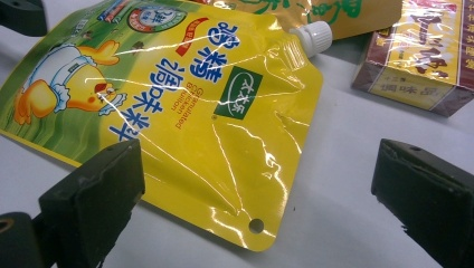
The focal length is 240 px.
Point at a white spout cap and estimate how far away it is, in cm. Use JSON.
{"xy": [313, 35], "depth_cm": 15.7}
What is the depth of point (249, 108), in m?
0.14
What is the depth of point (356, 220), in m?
0.12
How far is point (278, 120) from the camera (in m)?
0.14
